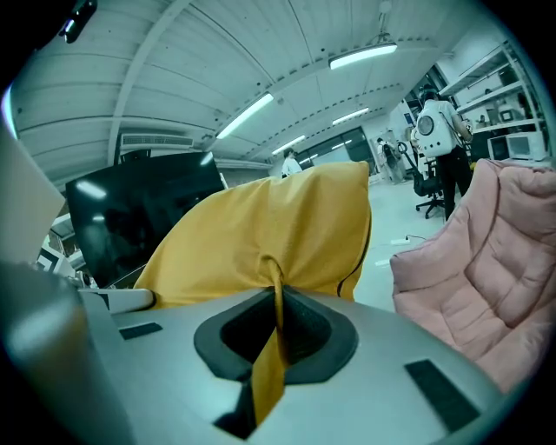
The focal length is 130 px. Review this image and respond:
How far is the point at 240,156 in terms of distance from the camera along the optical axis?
13.558ft

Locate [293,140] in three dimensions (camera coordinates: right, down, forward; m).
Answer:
(0.412, -2.622, 3.817)

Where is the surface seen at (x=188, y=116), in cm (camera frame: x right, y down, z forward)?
(-147.9, -170.7, 153.5)

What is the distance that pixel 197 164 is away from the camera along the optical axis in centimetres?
100.8

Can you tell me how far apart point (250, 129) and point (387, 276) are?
3.76 metres

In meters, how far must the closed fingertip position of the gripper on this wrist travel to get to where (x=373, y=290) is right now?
1.25

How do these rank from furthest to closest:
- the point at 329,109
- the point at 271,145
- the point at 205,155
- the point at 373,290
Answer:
the point at 271,145 → the point at 329,109 → the point at 205,155 → the point at 373,290

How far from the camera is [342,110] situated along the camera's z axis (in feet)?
9.80

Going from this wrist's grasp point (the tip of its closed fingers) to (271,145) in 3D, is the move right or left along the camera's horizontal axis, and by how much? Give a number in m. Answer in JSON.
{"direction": "left", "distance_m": 0.277}

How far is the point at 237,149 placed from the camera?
138.68 inches

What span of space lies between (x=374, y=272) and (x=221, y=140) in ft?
12.34

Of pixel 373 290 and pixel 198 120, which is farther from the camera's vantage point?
pixel 198 120

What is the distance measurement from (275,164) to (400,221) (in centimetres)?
445.7

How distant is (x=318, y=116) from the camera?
3104mm

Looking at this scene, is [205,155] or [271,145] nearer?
[205,155]

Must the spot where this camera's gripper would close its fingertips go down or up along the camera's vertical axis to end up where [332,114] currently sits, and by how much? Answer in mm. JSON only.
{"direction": "up", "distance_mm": 3211}

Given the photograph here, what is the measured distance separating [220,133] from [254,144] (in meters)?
2.03

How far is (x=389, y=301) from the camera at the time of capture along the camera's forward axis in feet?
2.43

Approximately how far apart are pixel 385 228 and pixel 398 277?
1.69m

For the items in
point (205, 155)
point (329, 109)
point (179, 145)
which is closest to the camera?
point (205, 155)

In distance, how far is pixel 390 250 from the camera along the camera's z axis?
1.22 m

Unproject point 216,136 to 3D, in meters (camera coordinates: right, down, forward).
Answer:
(-1.122, -1.508, 1.959)

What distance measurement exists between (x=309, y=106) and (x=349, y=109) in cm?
147.5

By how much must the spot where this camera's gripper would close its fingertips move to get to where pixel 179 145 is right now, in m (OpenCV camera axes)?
(-1.702, -1.353, 1.617)

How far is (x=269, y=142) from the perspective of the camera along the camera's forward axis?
3.83 m

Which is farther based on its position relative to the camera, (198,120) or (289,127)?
(289,127)

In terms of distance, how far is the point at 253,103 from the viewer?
1548 mm
